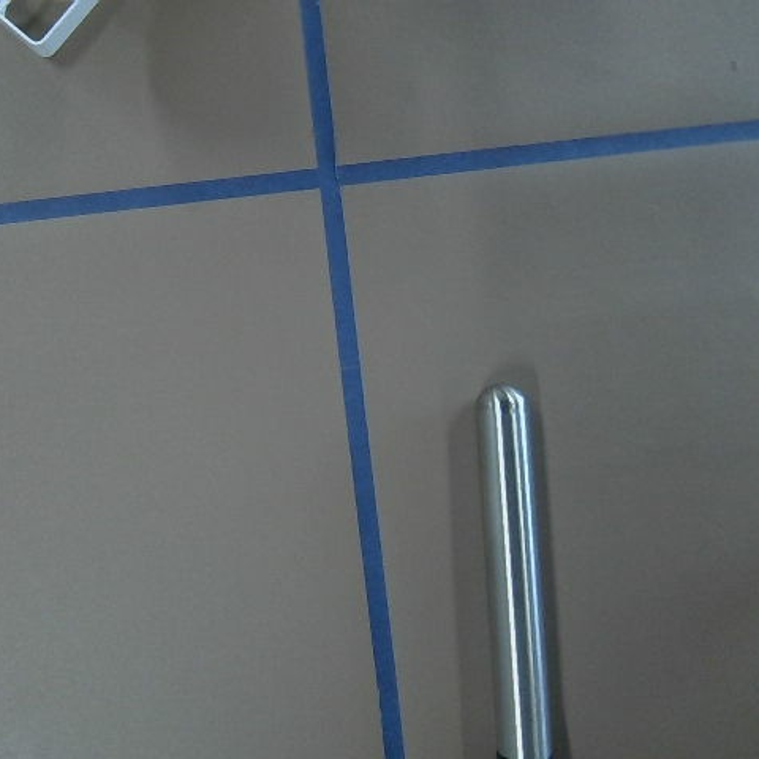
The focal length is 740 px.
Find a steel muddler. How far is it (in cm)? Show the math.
Pixel: (514, 568)
Opposite edges: (489, 574), (541, 571)
Size in the image = sqrt((541 - 489)^2 + (574 - 571)^2) = 52 px
Actual size ≈ 2.5 cm
Distance from the camera = focal length * actual size / size in the image = 740 * 2.5 / 52 = 35.6 cm
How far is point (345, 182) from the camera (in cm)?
35.8
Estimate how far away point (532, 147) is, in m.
0.36
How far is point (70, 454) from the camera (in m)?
0.36
